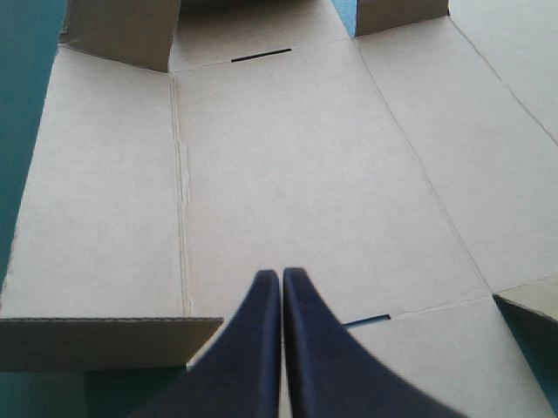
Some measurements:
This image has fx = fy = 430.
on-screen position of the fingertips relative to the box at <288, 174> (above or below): Below.
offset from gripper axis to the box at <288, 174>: Right by 0.9 centimeters, then down by 3.1 centimeters.
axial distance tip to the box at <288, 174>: 19.6 centimeters.
